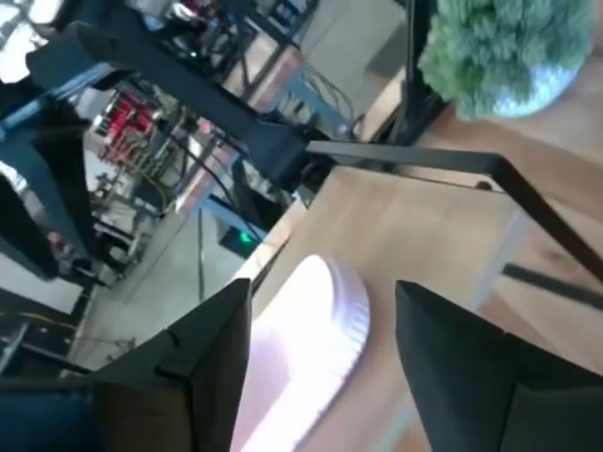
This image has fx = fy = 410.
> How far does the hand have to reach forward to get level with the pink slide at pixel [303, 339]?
approximately 10.4cm
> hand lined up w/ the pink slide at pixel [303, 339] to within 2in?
no
